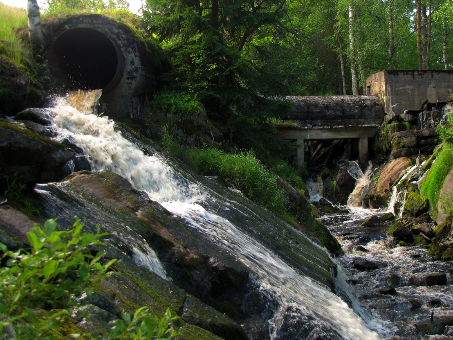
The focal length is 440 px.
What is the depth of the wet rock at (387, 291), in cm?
796.9
